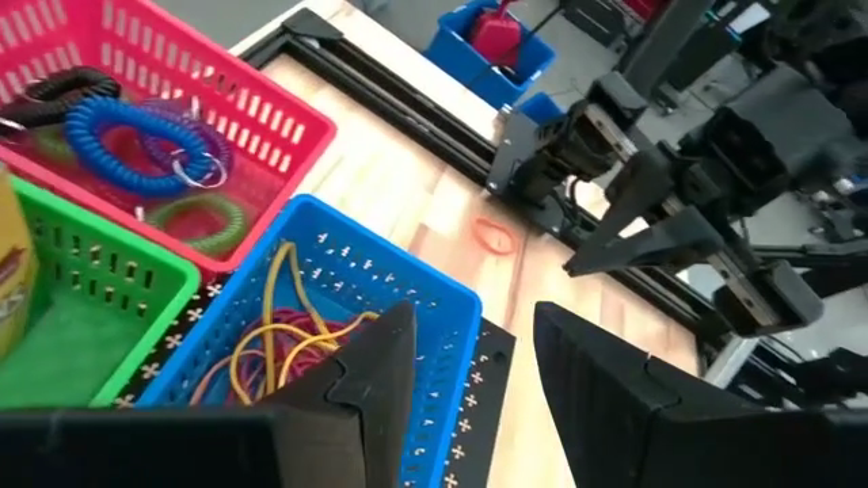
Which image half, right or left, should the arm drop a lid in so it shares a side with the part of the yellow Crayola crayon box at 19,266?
left
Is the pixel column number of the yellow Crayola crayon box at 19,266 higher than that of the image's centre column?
no
